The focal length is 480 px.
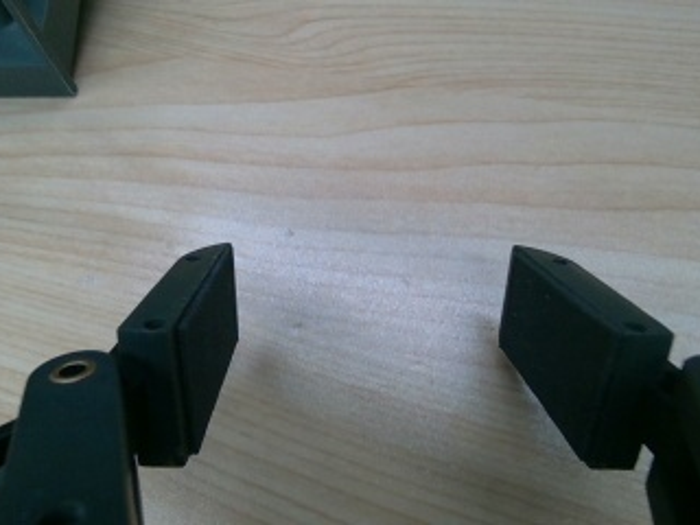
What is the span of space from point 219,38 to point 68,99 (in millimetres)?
56

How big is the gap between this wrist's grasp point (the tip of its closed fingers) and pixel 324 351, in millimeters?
18

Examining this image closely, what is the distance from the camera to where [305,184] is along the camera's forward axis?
135 mm

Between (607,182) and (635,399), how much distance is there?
0.080m

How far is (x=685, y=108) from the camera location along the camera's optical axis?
0.141 meters

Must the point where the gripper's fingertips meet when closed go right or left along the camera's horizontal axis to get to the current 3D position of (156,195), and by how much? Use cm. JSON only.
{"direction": "left", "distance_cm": 6.1}

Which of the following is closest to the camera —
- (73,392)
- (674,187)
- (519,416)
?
(73,392)

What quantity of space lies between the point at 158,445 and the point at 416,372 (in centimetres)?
6.0

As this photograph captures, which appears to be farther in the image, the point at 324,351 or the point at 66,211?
the point at 66,211

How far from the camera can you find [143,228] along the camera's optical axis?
0.430ft

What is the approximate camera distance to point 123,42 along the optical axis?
0.169 m

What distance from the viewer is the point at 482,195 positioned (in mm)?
131

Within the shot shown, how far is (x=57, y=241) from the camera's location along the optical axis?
5.13 inches

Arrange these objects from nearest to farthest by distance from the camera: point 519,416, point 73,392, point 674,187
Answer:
point 73,392, point 519,416, point 674,187

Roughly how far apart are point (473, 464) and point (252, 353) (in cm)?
5.5

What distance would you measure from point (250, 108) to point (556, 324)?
0.113 metres

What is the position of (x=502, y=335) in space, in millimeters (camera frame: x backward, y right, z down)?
(-112, 35, 17)

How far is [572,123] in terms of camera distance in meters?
0.141

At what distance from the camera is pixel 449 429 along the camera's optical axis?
0.104 meters

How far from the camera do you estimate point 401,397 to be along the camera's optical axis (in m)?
0.108

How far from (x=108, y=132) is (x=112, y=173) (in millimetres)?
18

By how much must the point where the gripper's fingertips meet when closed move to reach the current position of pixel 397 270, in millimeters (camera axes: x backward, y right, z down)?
(-10, 7, -4)

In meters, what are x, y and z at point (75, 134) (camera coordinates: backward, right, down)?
(-0.149, -0.089, -0.041)

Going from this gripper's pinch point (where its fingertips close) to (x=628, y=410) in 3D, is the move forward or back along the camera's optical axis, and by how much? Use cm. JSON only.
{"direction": "back", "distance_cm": 4.3}

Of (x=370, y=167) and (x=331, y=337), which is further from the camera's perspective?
(x=370, y=167)

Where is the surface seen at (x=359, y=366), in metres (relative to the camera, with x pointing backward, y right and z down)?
(-0.112, 0.002, 0.024)

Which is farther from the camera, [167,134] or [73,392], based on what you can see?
[167,134]
